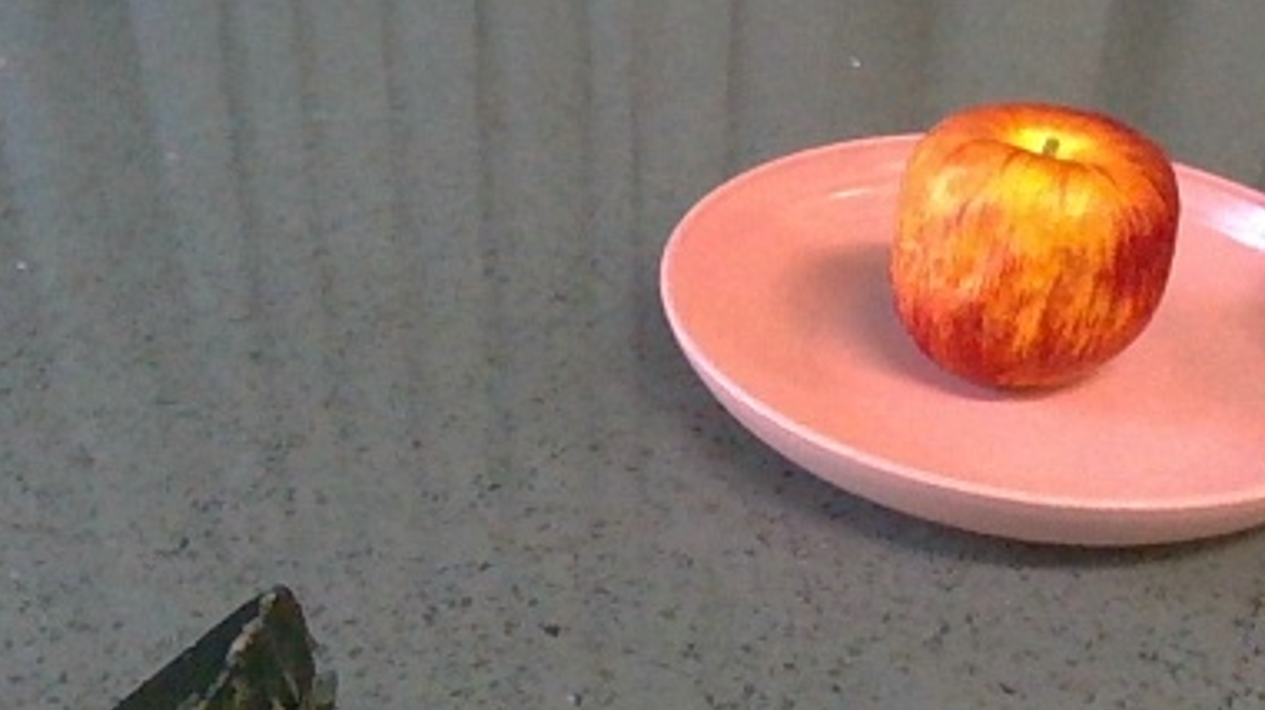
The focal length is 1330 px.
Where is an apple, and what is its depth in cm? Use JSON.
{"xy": [1034, 250], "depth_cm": 30.5}
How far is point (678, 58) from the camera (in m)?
0.598
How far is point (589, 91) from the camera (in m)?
0.557
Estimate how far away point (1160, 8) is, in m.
0.679
